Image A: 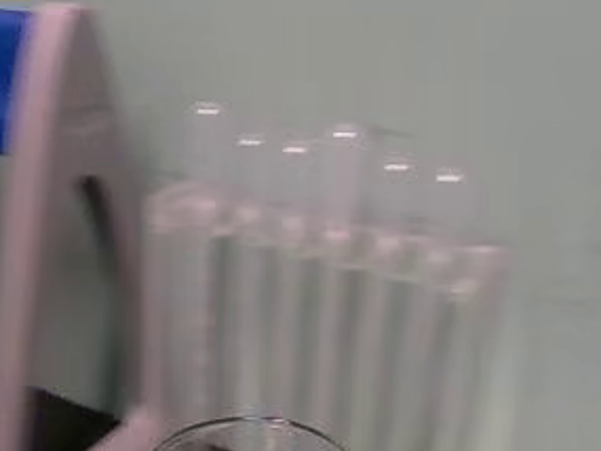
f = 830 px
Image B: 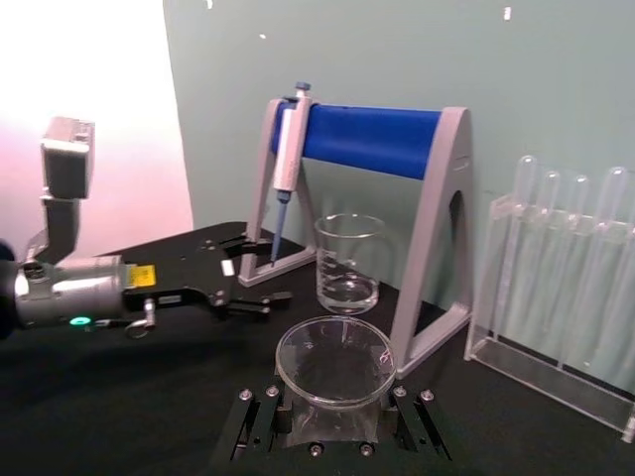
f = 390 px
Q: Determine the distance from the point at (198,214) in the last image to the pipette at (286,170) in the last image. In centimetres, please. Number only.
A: 64.9
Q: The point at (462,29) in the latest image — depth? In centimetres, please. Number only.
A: 41.9
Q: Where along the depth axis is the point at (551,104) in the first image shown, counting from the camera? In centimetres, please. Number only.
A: 36.6
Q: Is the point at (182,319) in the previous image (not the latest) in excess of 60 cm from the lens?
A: No.
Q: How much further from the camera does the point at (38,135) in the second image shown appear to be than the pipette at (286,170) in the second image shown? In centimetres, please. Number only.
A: 34.0
